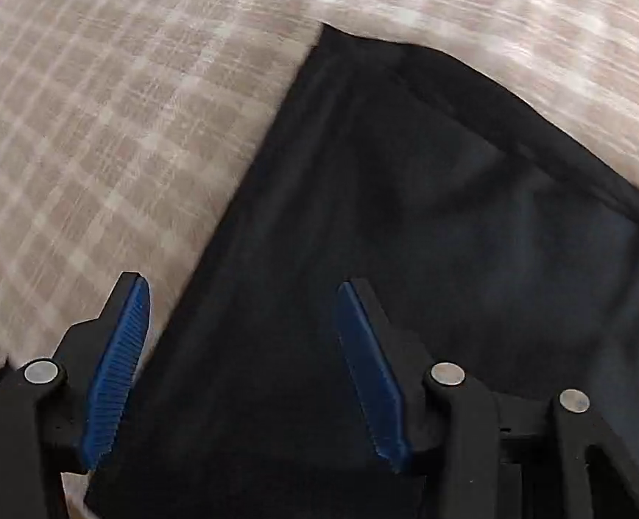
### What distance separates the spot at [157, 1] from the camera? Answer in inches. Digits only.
10.5

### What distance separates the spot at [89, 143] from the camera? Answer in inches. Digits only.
10.0

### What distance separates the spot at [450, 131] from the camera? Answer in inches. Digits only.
6.7

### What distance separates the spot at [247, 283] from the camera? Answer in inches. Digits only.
7.2

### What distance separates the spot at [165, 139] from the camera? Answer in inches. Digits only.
9.5

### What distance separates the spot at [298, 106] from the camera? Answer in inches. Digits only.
7.4

